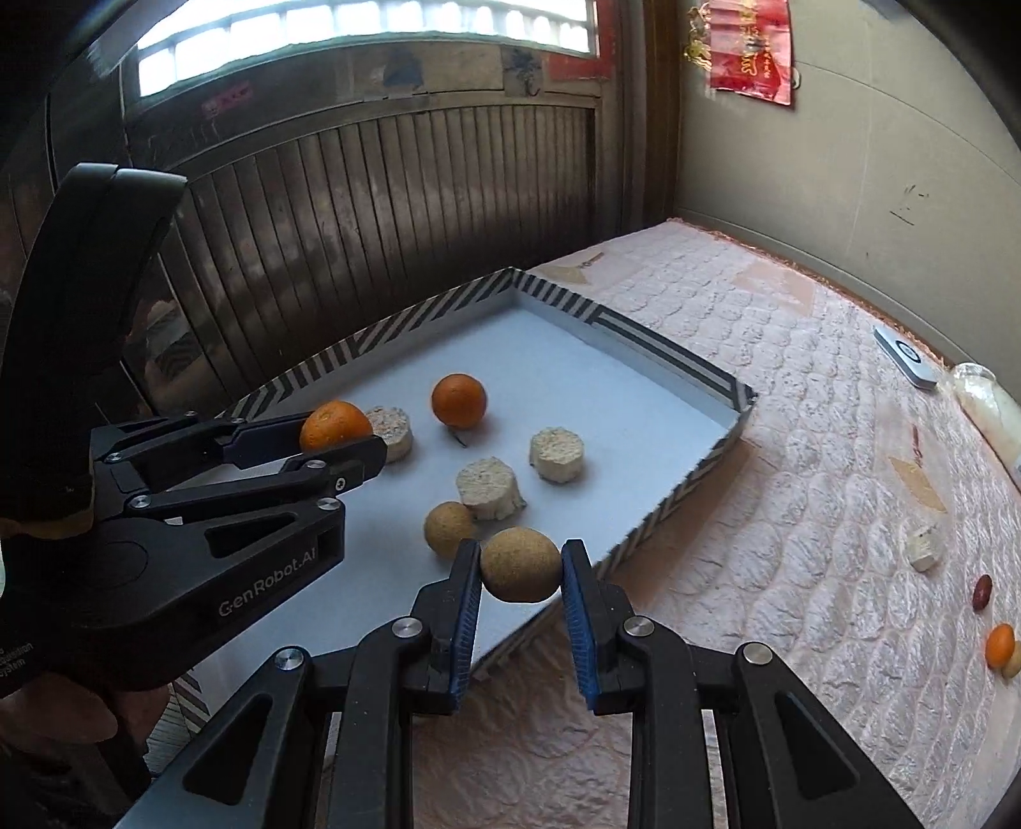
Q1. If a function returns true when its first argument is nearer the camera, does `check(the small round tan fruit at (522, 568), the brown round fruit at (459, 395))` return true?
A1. yes

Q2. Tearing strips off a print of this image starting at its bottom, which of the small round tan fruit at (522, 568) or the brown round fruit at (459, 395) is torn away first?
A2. the small round tan fruit

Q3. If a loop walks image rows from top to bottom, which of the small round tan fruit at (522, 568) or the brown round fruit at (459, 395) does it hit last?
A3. the small round tan fruit

